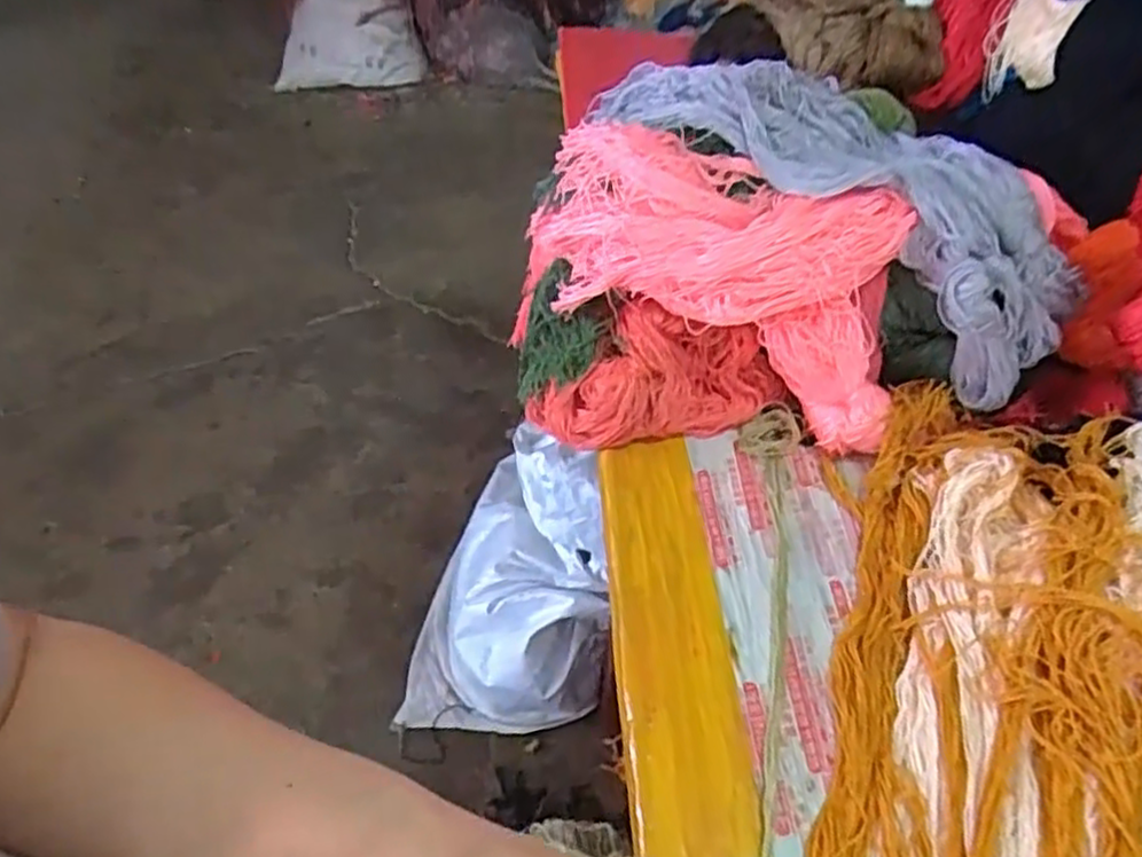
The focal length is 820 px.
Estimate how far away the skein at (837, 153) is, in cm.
62.5
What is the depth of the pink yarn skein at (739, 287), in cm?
59.7
